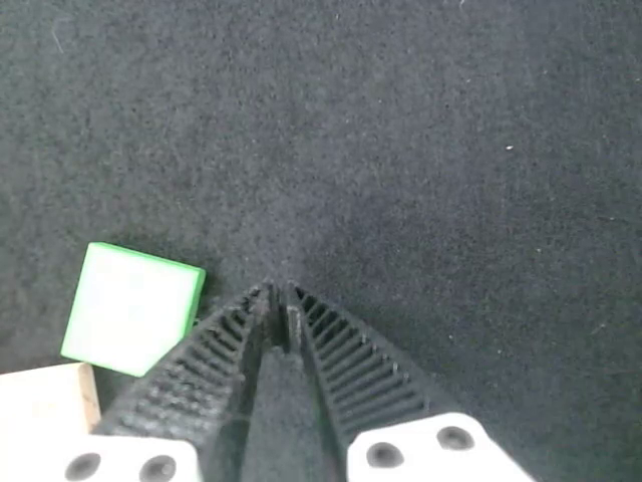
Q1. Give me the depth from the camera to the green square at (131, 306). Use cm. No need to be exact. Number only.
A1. 14

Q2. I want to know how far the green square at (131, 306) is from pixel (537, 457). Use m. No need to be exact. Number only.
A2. 0.13

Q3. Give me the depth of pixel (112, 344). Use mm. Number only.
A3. 137

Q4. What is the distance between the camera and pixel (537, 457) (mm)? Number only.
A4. 136

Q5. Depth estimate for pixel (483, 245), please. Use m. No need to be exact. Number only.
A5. 0.14

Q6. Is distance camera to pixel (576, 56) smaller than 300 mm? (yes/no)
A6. Yes

